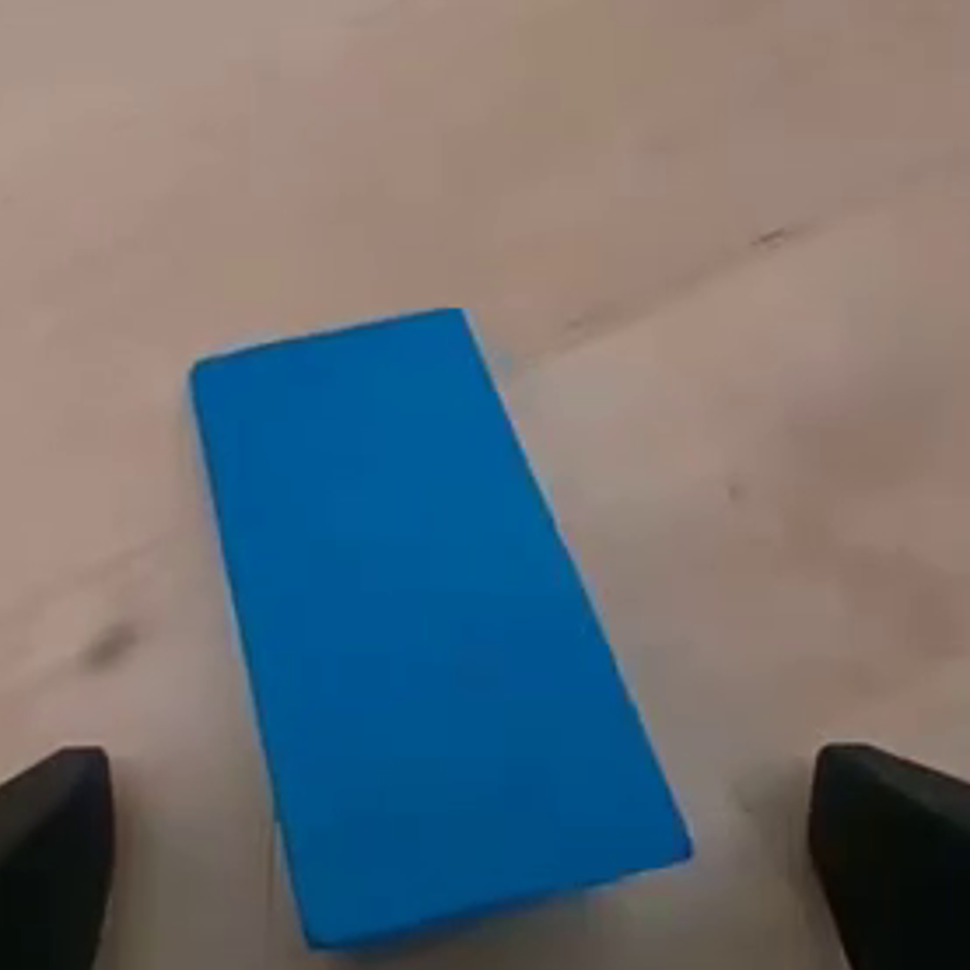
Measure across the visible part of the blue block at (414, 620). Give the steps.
Actual size ≈ 2.9 cm
Edges: (247, 662), (580, 579)
Size in pixels = √((580 − 247)² + (662 − 579)²) = 343 px
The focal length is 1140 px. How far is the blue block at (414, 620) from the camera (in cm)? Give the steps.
Depth = focal length × actual size ÷ size in pixels = 1140 × 2.9 ÷ 343 = 9.6 cm
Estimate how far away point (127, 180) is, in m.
0.12
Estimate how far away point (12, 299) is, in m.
0.12
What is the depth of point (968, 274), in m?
0.12
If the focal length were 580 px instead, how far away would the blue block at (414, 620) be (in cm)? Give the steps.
Depth = focal length × actual size ÷ size in pixels = 580 × 2.9 ÷ 343 = 4.9 cm
